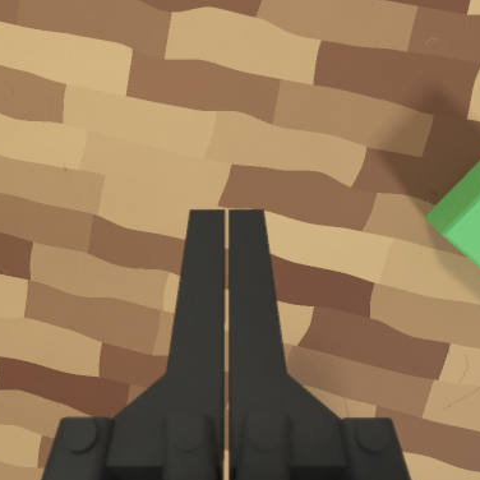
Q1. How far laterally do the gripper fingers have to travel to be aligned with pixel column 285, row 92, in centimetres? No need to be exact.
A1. I'd say 2 centimetres right.

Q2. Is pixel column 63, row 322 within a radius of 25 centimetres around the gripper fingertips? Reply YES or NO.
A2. YES.

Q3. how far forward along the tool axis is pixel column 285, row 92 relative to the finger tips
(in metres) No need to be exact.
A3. Roughly 0.09 metres.

